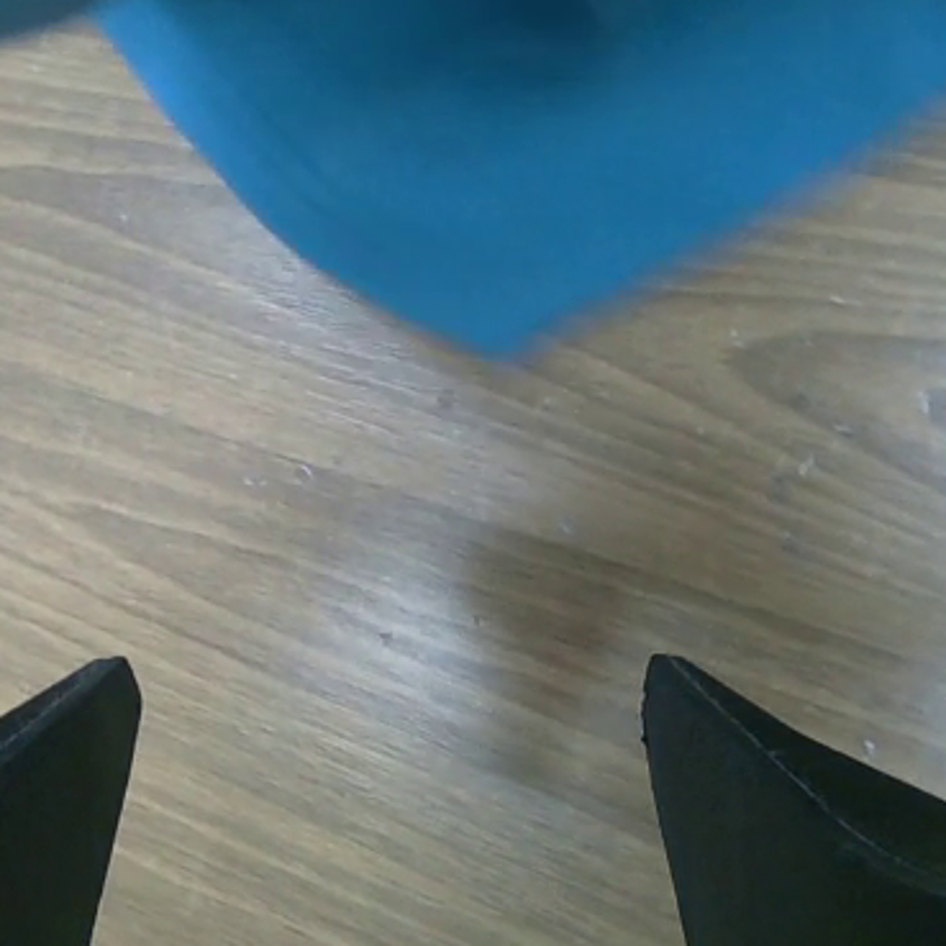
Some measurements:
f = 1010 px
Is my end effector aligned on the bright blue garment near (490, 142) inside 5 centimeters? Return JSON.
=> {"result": true}
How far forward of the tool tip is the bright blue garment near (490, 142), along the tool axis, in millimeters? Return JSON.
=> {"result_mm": 106}
